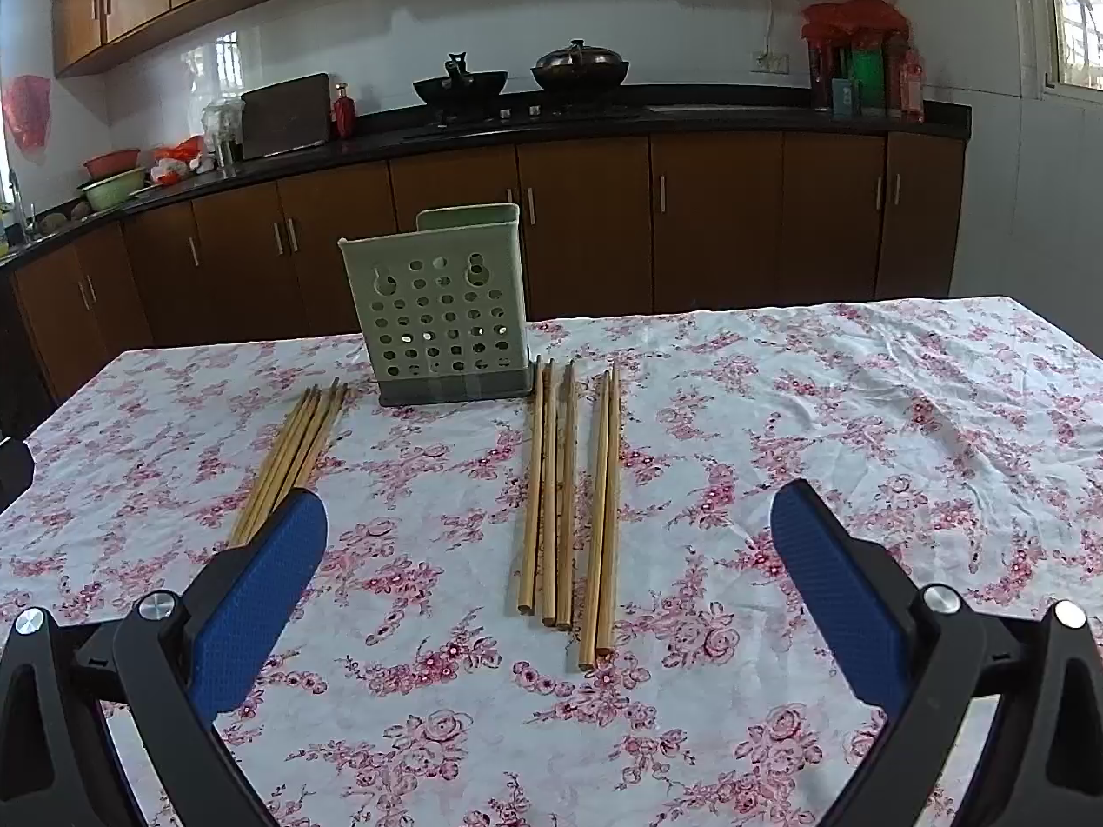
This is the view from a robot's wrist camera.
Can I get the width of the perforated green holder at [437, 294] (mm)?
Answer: 129
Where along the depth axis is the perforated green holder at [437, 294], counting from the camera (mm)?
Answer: 387
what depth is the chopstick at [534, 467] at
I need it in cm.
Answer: 33.9
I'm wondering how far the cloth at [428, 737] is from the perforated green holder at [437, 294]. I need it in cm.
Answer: 29.3
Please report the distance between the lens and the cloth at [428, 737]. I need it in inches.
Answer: 7.0
